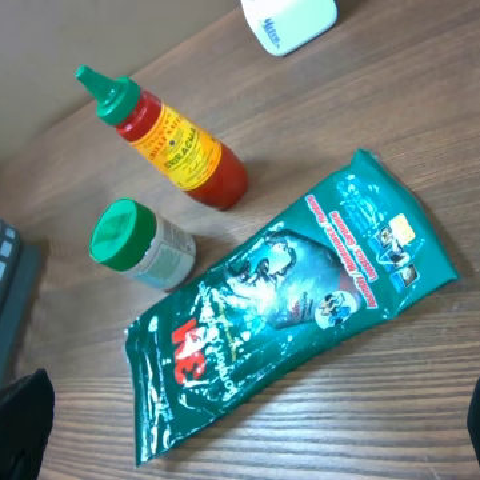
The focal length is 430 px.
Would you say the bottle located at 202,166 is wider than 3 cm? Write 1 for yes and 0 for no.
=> 1
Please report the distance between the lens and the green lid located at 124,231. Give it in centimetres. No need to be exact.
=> About 38 cm
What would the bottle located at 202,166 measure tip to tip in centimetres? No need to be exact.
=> About 18 cm
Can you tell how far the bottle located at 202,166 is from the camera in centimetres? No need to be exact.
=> About 39 cm
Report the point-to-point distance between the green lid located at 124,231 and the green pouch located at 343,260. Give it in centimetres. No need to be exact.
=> About 19 cm
